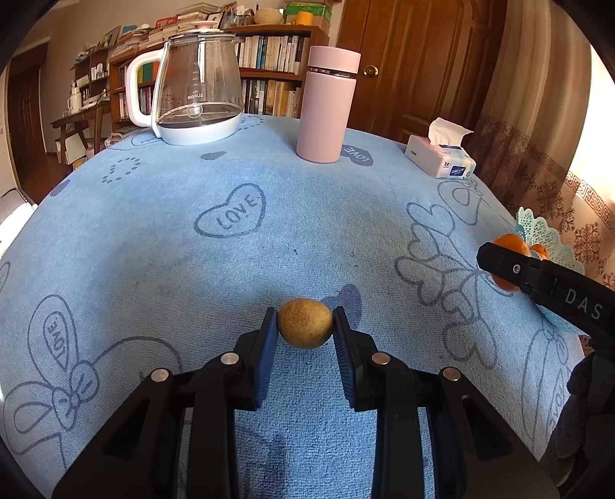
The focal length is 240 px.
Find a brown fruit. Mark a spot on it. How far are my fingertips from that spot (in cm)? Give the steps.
Where the fingertips would meet: pixel (304, 314), depth ≈ 13.1 cm
Brown fruit: pixel (305, 323), depth ≈ 10.7 cm
Forward = object depth − fingertip depth = 10.7 − 13.1 = -2.4 cm
Right of the fingertips ≈ 0.0 cm
Down from the fingertips ≈ -0.2 cm
Distance = √(forward² + right² + down²) = √((-2.4)² + 0.0² + (-0.2)²) = 2.4 cm
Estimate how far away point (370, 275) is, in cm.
17.9
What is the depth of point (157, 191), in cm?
20.7
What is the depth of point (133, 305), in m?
0.125
